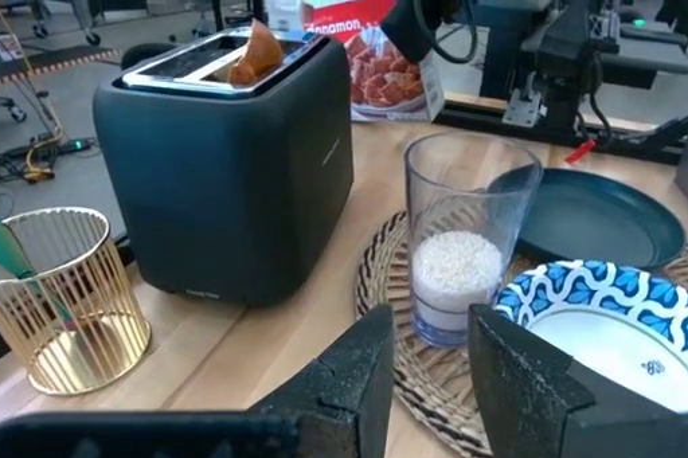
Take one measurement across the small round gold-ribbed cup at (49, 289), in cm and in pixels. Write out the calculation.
Actual size ≈ 12.8 cm
Edge pixels: (20, 215), (90, 391)
Size in the image = √((90 − 20)² + (391 − 215)²) = 189 px
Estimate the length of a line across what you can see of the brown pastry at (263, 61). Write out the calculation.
Actual size ≈ 2.6 cm
Edge pixels: (244, 52), (275, 67)
Size in the image = √((275 − 244)² + (67 − 52)²) = 34 px
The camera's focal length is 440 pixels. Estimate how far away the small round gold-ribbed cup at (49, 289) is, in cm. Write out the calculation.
Depth = focal length × actual size / size in the image = 440 × 12.8 / 189 = 29.8 cm
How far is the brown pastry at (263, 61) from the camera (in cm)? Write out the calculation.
Depth = focal length × actual size / size in the image = 440 × 2.6 / 34 = 33.6 cm
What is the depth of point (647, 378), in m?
0.324
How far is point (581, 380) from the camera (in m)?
0.067
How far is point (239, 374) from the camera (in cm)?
31.8
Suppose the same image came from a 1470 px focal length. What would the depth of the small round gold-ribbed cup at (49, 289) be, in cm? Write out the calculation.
Depth = focal length × actual size / size in the image = 1470 × 12.8 / 189 = 99.6 cm
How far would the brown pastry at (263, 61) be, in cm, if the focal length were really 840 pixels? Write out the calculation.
Depth = focal length × actual size / size in the image = 840 × 2.6 / 34 = 64.2 cm
